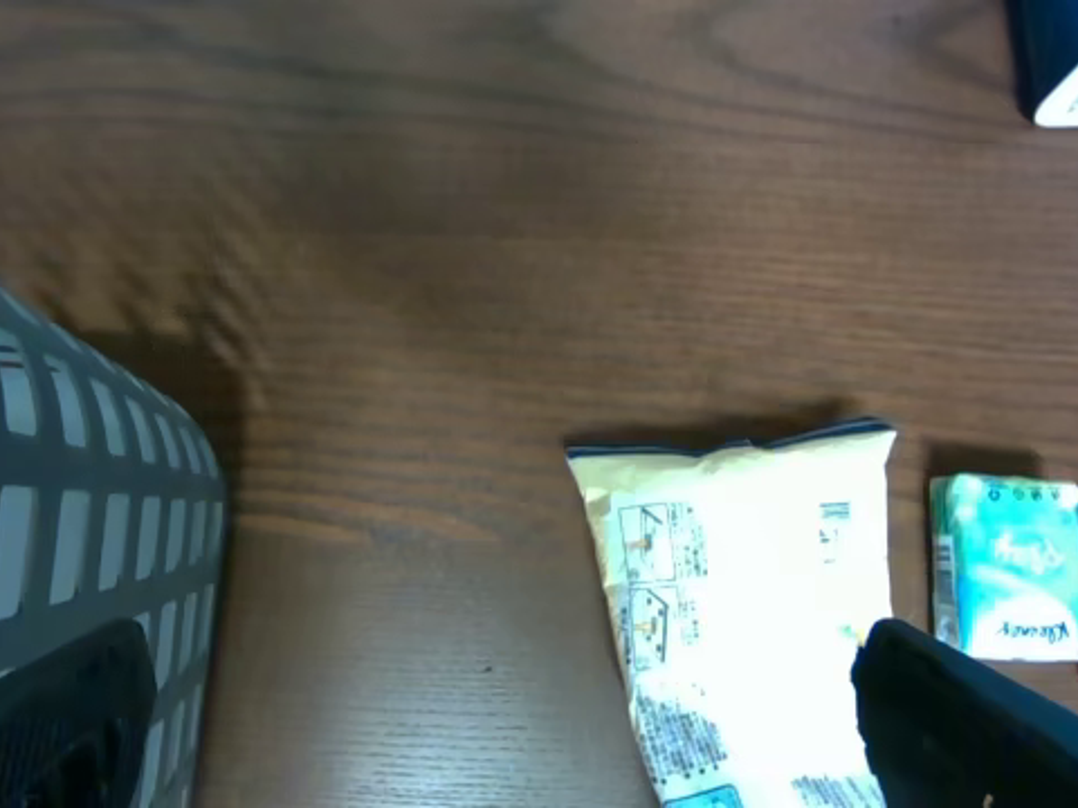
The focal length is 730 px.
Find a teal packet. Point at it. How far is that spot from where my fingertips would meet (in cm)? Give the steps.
Where the fingertips would meet: pixel (489, 663), depth: about 9.5 cm
Teal packet: pixel (1009, 584), depth: about 29.1 cm
Ahead = object depth - fingertip depth = 29.1 - 9.5 = 19.6 cm
Right of the fingertips: about 20.8 cm
Down from the fingertips: about 3.9 cm
Total distance = sqrt(ahead^2 + right^2 + down^2) = sqrt(19.6^2 + 20.8^2 + 3.9^2) = 28.8 cm
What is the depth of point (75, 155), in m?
0.347
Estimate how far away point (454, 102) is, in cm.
35.2
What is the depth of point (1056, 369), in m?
0.336
